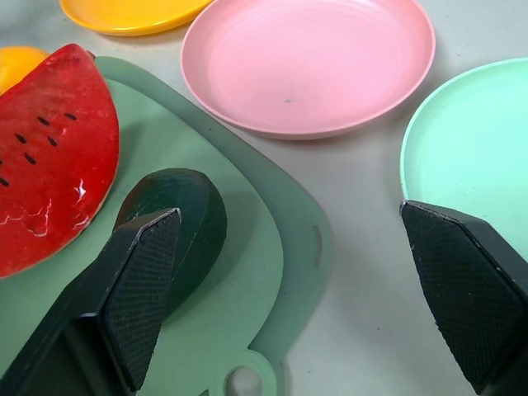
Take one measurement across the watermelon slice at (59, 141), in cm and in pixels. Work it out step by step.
Actual span ≈ 11.6 cm
Edges: (59, 49), (59, 249)
Span in pixels = 249 - 49 = 200 px
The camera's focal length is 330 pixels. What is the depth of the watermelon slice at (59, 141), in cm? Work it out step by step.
Distance from the camera = focal length · actual span / span in pixels = 330 · 11.6 / 200 = 19.1 cm
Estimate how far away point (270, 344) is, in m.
0.165
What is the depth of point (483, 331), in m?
0.066
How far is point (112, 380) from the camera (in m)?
0.063
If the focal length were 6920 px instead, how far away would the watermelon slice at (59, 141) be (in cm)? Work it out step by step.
Distance from the camera = focal length · actual span / span in pixels = 6920 · 11.6 / 200 = 401.4 cm
